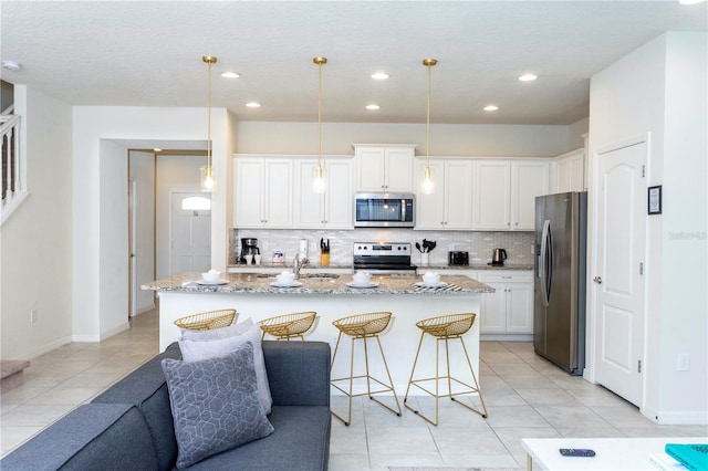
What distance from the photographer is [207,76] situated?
184 inches

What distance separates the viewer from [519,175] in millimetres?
6406

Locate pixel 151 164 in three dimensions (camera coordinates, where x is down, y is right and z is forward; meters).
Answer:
(-1.22, -3.46, 8.27)

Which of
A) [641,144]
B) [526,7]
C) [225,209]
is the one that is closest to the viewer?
[526,7]

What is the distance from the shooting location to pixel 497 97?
5348 mm

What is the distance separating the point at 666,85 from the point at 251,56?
3246 mm

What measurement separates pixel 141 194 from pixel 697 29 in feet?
24.3

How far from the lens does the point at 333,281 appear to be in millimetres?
4398

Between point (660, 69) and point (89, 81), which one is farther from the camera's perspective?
point (89, 81)

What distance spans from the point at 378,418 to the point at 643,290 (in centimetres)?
225

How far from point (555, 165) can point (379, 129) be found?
2374 mm

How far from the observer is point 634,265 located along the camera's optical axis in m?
3.86

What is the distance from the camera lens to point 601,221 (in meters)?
4.36

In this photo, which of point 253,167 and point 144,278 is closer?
point 253,167

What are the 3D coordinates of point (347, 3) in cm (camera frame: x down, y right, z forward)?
(-149, -4, 313)

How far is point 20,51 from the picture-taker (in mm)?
3996

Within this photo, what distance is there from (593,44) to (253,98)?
11.3ft

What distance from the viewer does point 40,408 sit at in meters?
3.73

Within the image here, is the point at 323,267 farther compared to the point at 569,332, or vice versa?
the point at 323,267

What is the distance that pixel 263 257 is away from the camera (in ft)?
22.1

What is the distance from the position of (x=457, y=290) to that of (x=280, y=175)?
3363 millimetres

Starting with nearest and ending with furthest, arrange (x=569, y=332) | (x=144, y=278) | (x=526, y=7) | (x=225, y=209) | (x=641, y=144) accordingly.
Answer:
(x=526, y=7) → (x=641, y=144) → (x=569, y=332) → (x=225, y=209) → (x=144, y=278)

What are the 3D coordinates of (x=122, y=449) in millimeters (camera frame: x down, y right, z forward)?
(734, -795, 1664)
